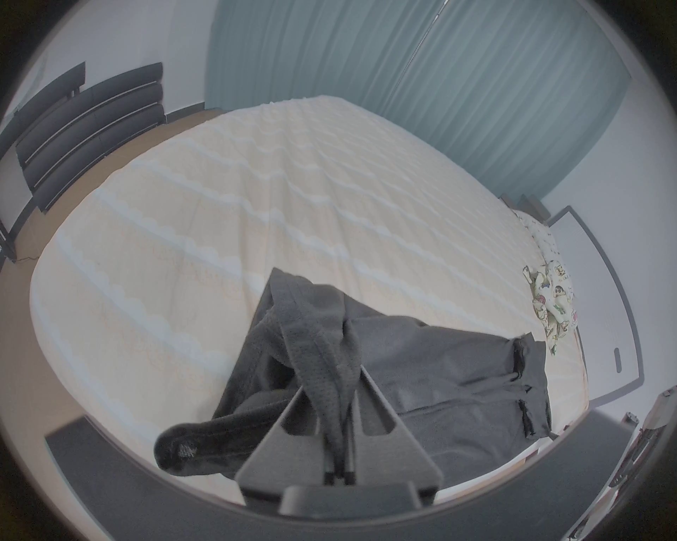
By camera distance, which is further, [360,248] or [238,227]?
[360,248]

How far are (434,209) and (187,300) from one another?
0.450 metres

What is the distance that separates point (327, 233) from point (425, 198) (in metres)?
0.296

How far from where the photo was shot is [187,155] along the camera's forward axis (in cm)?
19.8

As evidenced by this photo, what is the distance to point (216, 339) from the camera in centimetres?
11.9

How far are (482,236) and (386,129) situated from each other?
0.618 m

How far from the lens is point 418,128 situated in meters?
1.096

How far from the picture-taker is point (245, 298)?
14.3 centimetres

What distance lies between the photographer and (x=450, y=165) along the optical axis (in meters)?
0.804

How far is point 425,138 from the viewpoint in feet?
3.740

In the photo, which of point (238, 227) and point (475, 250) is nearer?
point (238, 227)

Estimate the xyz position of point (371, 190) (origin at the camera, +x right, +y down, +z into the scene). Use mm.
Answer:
(59, -141, 303)

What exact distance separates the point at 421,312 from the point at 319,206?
0.184 metres

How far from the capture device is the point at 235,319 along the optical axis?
13.1 centimetres

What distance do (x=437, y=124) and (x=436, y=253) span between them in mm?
1422

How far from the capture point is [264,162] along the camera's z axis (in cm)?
24.9

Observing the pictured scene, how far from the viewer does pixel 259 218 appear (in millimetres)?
192

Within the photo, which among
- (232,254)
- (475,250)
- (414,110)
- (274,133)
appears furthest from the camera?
(414,110)

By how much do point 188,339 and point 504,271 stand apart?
0.613m

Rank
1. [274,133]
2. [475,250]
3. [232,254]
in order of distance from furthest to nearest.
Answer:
[475,250], [274,133], [232,254]

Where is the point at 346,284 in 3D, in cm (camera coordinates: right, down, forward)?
(0.9, 1.5, 18.6)

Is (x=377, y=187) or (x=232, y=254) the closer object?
(x=232, y=254)

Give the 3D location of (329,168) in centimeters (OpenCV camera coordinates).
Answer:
(-1.3, -18.0, 29.9)
